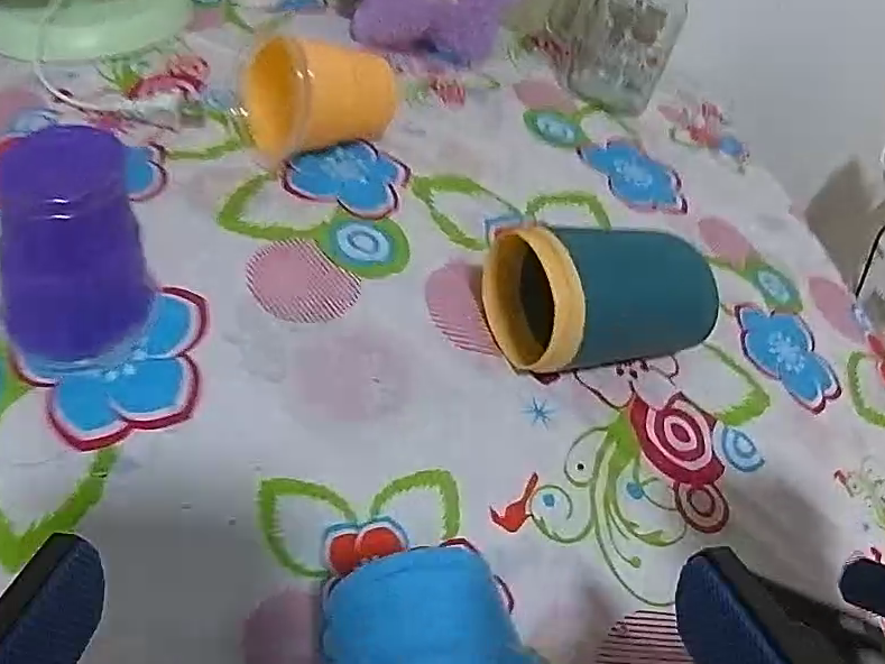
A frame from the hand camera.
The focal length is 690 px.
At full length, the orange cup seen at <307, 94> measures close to 89 mm.
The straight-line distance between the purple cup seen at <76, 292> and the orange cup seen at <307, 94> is 164 mm.
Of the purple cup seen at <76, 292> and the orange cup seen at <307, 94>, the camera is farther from the orange cup.
